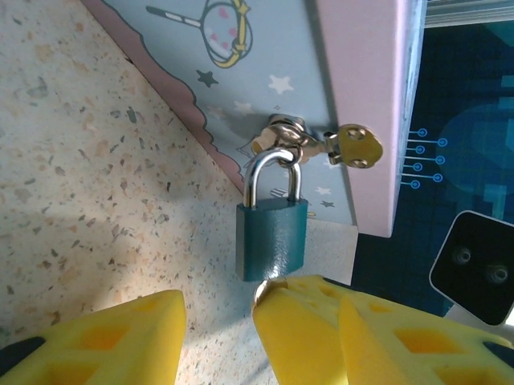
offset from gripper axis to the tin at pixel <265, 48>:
0 mm to the right, 70 mm up
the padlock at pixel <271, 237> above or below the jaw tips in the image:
above
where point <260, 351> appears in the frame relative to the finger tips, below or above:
below
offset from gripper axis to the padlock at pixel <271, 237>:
3 mm to the right, 16 mm up
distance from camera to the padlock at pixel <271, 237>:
97 mm
